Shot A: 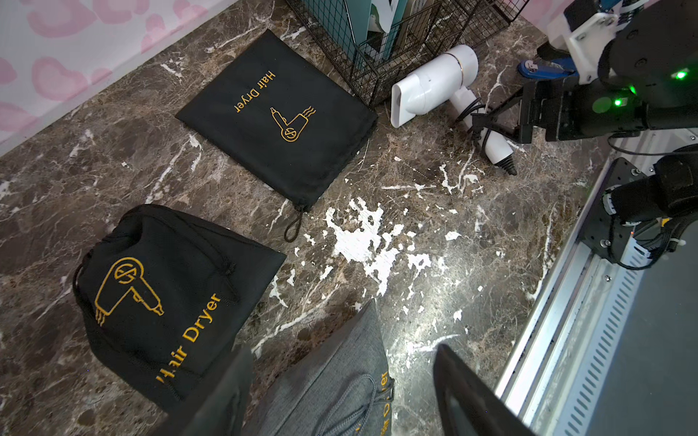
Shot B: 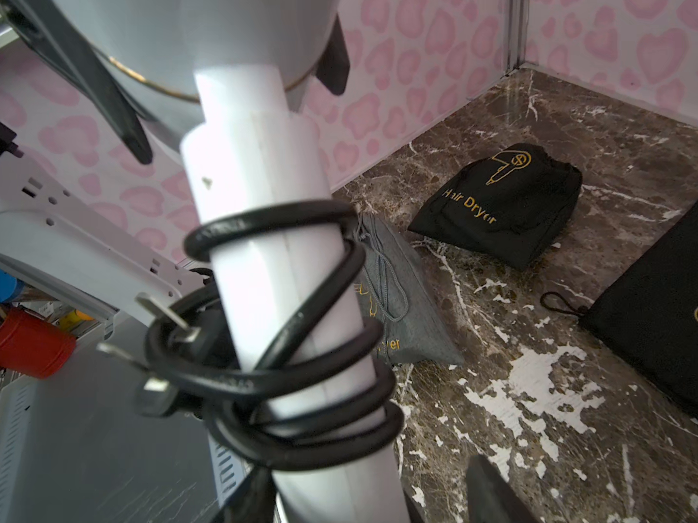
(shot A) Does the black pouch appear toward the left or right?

left

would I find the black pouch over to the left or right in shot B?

right

